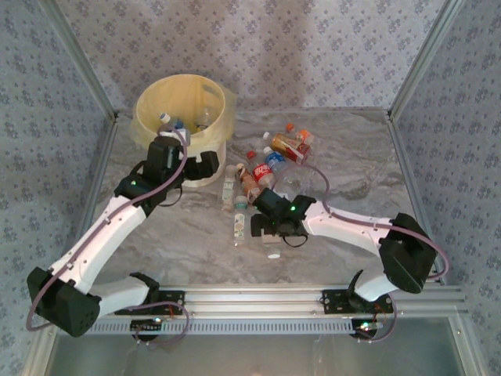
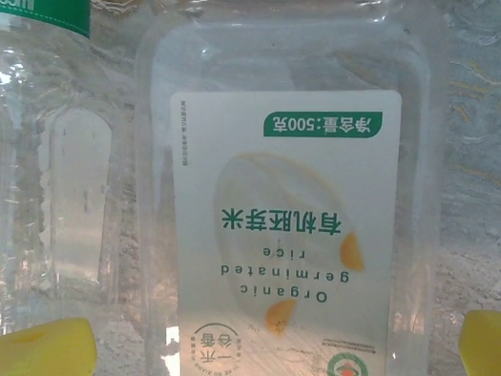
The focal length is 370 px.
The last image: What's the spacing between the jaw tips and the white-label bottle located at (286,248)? 6 cm
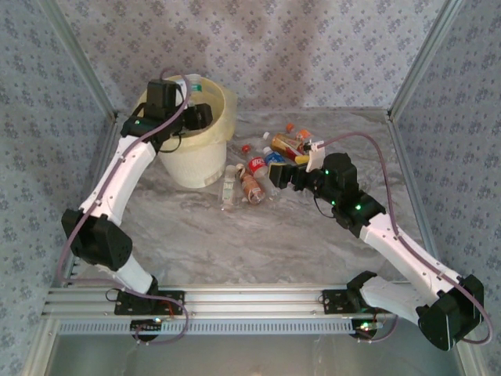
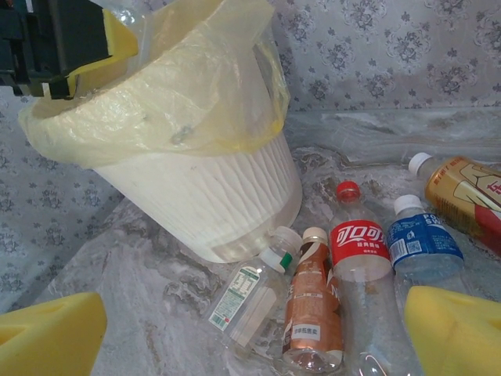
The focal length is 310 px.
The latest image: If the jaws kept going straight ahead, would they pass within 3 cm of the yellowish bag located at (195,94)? no
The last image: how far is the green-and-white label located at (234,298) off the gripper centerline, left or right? left 2 cm
